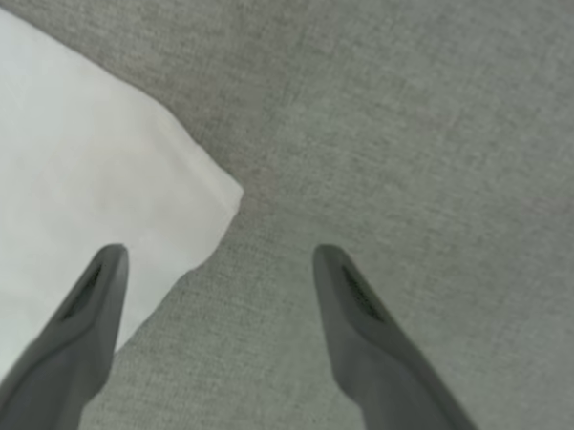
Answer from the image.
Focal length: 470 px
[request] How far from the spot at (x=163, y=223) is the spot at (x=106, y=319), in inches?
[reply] 1.8 in
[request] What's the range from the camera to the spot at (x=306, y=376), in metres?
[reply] 0.158 m
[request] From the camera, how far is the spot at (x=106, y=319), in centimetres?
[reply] 8.7 cm
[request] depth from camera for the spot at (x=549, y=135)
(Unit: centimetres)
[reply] 15.9 cm
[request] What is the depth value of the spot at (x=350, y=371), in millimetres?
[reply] 86 mm
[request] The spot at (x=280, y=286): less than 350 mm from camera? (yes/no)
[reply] yes
